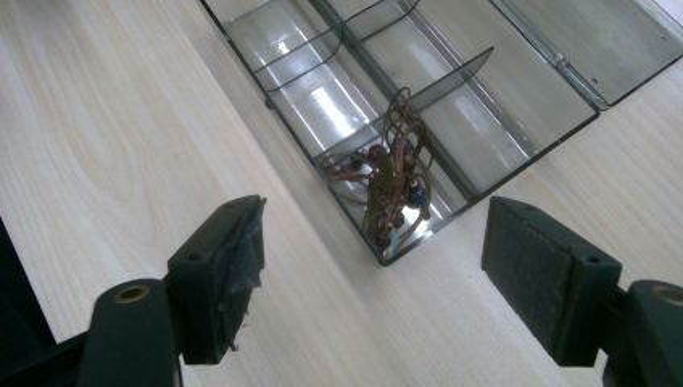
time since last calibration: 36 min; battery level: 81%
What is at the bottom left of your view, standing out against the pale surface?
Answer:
It's one of my own black gripper fingers.
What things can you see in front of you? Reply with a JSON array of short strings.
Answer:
["clear plastic compartment box", "brown corded item with beads", "light wood-grain surface", "black gripper fingers"]
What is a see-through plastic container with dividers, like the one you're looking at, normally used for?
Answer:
It's normally used for storing small items and keeping them sorted in separate compartments.
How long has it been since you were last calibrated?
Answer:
It has been 36 minutes since my last calibration.
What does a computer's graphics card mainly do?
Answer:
It mainly produces the images that are shown on the screen.
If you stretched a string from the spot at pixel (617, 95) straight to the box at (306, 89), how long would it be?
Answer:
18.9 cm
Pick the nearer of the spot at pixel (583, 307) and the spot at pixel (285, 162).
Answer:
the spot at pixel (583, 307)
